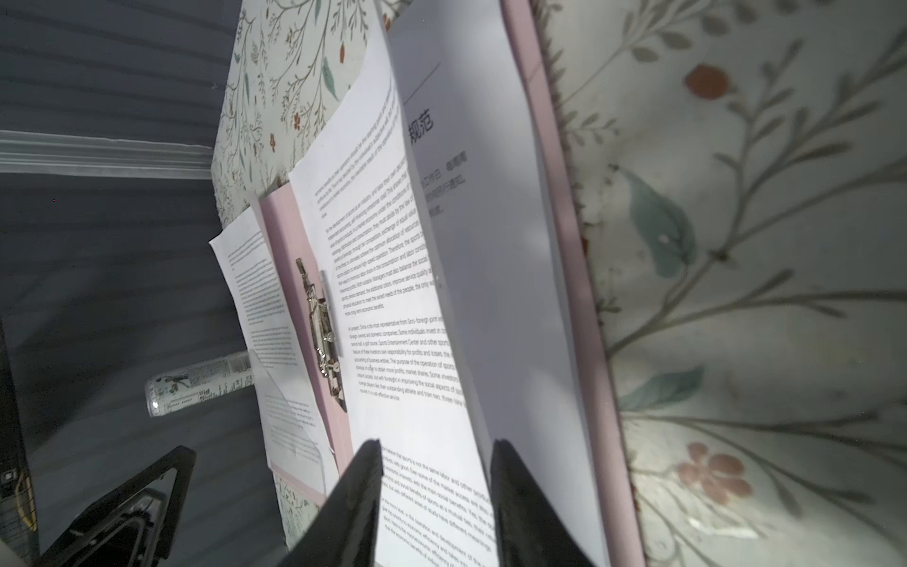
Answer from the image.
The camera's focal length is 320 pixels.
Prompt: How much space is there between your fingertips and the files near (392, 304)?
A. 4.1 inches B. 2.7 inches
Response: A.

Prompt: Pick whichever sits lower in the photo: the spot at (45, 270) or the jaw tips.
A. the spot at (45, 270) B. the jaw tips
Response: B.

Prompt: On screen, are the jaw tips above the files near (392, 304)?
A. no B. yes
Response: A.

